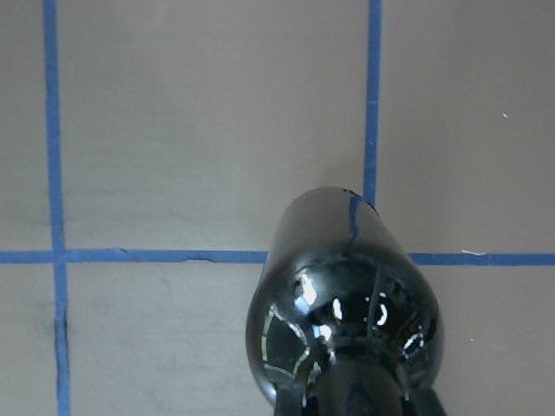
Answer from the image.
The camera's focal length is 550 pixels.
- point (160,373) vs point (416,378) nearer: Point (416,378).
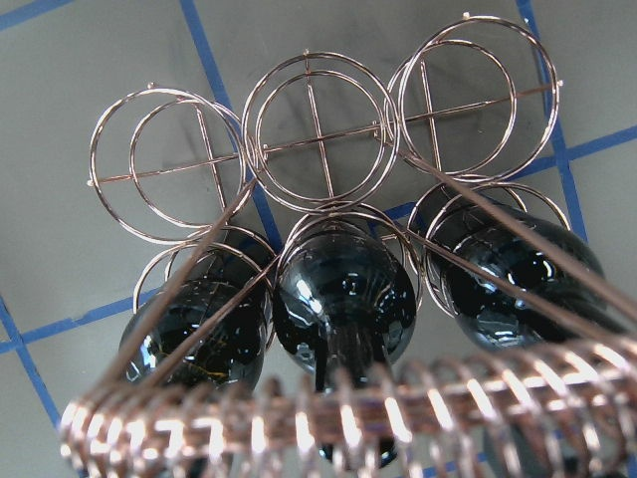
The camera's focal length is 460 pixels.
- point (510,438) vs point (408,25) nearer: Point (510,438).
